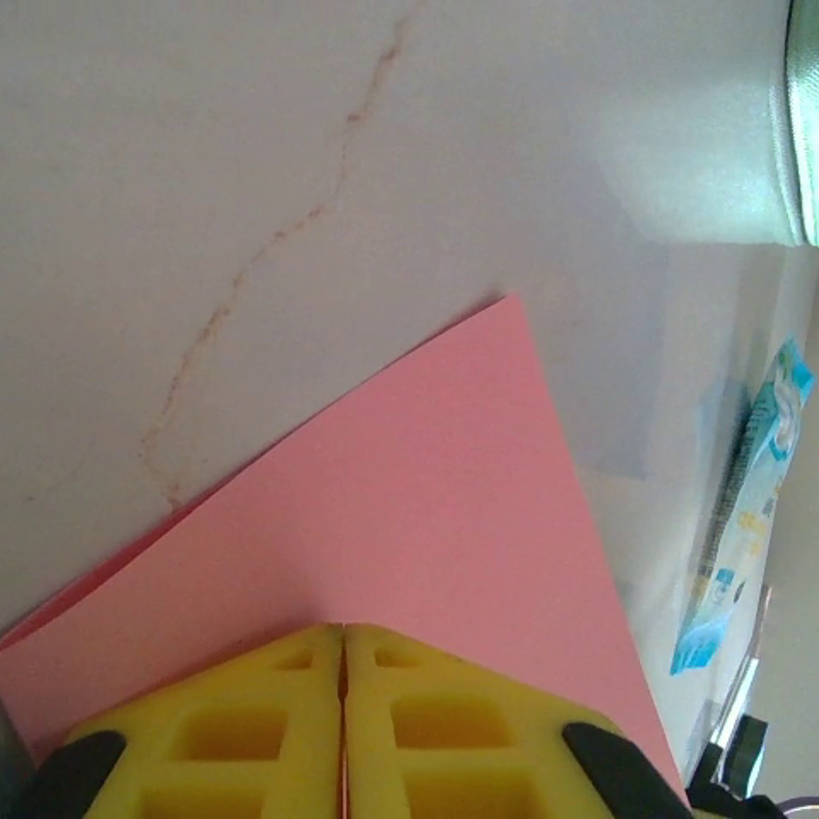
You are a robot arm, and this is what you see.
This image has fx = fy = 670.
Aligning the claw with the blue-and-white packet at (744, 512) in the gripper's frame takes 0.198 meters to the right and 0.114 meters down.
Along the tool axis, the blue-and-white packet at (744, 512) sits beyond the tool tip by 0.202 meters.
